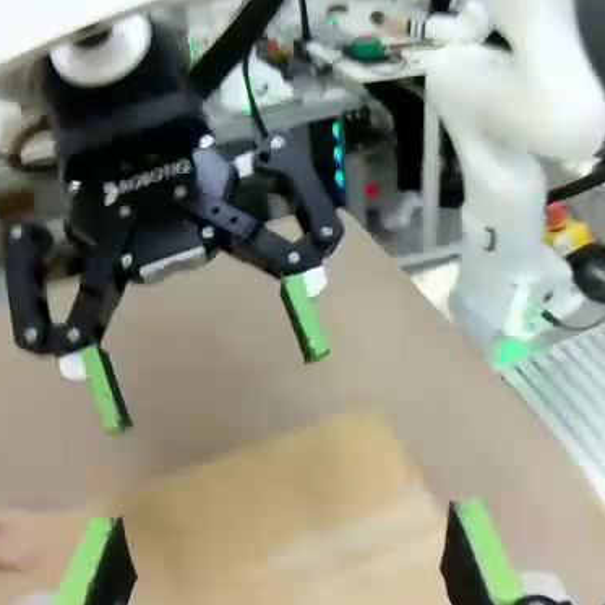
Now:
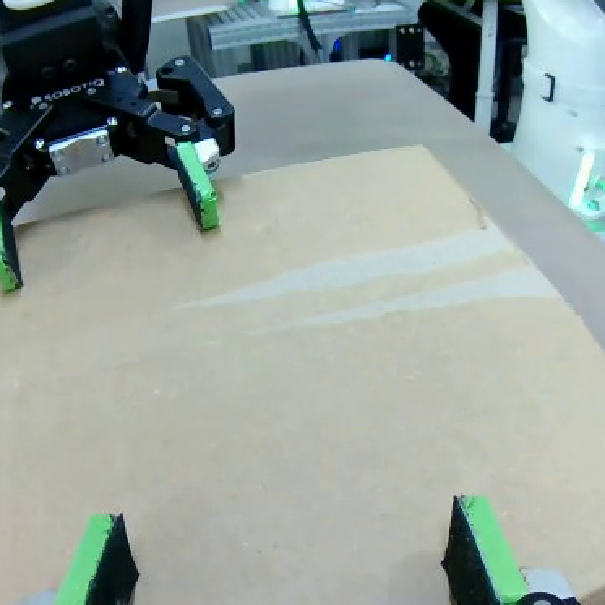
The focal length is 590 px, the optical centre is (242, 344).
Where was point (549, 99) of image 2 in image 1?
[488, 249]
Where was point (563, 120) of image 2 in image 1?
[500, 264]
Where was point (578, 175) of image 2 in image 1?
[513, 307]
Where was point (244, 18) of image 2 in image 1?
hidden
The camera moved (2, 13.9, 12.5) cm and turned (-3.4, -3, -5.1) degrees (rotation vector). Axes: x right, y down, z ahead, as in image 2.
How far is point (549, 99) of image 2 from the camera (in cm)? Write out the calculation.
Match in image 1: (488, 249)
Lens distortion: too large to triangulate
Depth by eye ≈ 56.4 cm
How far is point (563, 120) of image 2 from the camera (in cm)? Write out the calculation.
Match in image 1: (500, 264)
Lens distortion: too large to triangulate
Depth by eye ≈ 57.1 cm
